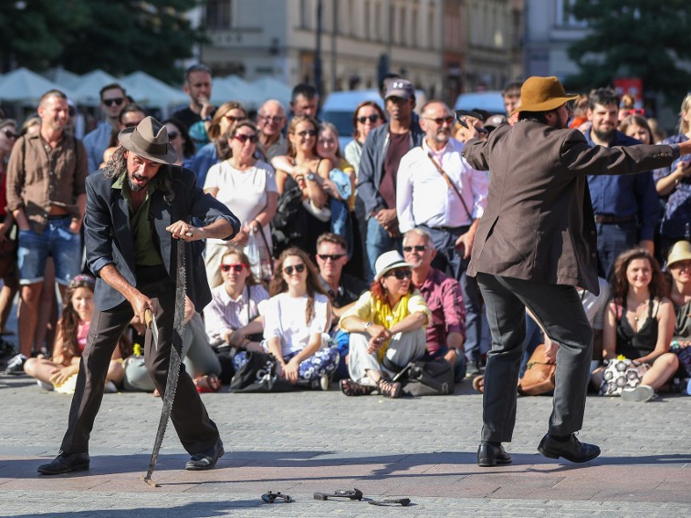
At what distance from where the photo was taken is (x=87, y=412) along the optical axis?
7.68 metres

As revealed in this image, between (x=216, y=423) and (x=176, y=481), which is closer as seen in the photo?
(x=176, y=481)

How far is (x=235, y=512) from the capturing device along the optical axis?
21.7 feet

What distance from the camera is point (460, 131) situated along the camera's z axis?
11.8 m

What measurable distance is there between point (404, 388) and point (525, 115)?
130 inches

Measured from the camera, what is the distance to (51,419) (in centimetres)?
952

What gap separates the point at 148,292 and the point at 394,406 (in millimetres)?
2855

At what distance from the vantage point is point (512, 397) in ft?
25.5

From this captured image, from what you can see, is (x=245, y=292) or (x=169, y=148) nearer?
(x=169, y=148)

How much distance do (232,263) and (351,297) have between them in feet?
3.74

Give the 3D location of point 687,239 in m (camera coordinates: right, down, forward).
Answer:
(2.58, -0.15, 11.30)

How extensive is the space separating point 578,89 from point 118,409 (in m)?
42.6

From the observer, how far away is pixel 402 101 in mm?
12002

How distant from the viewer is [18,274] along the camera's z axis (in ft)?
40.9

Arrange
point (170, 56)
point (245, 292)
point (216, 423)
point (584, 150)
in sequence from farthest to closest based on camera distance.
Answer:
point (170, 56) > point (245, 292) > point (216, 423) > point (584, 150)

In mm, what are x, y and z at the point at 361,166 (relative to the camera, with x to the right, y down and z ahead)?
(132, -747, 12087)

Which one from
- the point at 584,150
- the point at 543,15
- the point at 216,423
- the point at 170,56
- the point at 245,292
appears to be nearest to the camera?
the point at 584,150

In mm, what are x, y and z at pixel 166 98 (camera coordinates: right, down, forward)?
(-4113, -3683, 34450)

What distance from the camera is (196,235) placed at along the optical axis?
7.16 meters

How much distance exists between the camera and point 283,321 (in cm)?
1110

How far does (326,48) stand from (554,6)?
13.7m

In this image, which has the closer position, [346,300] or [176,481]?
[176,481]

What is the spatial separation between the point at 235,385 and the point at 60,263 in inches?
85.0
